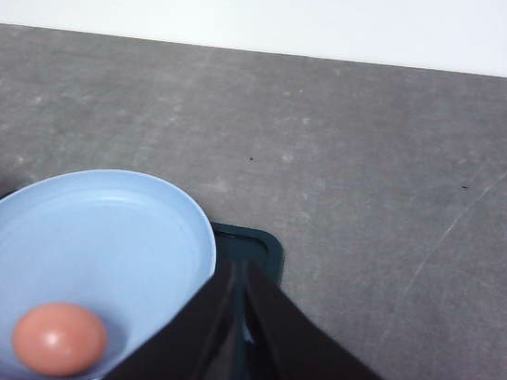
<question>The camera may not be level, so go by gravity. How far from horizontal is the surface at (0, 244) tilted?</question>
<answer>About 39°</answer>
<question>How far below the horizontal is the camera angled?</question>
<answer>About 41°</answer>
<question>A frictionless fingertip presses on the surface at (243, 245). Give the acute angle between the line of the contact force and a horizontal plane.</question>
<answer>About 87°</answer>
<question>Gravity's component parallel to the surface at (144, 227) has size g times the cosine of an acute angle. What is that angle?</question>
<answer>About 80°</answer>
